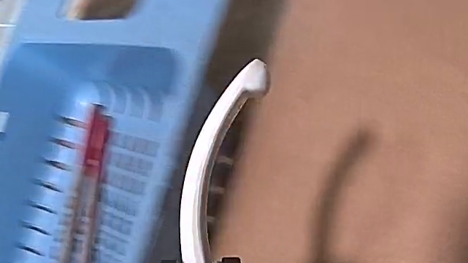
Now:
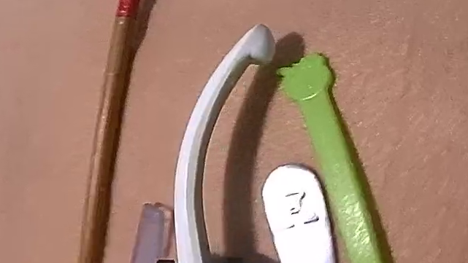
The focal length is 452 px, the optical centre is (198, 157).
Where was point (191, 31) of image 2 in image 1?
out of view
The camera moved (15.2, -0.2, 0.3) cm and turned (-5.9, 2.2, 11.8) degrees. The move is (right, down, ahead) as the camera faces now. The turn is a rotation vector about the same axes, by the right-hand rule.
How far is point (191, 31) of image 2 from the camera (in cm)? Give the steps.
In image 1: out of view, so can't triangulate
Depth ≈ 14.2 cm
